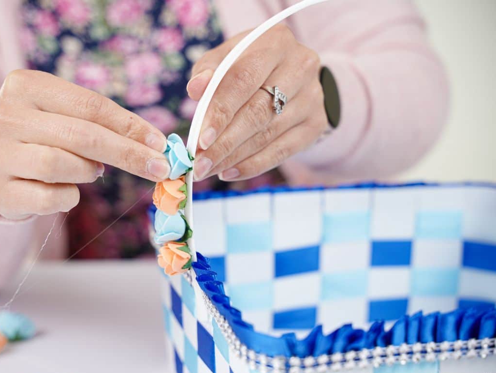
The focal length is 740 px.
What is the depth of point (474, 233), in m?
0.67
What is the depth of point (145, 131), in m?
0.48
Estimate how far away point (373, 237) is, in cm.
67.9
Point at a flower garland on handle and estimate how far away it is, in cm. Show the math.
Location: (173, 210)
Edges: (171, 274), (175, 133)
Apparent span = sqrt((175 - 171)^2 + (274 - 133)^2) = 141 px
Real span: about 9.0 cm
Depth = focal length * real span / apparent span = 740 * 9.0 / 141 = 47.2 cm
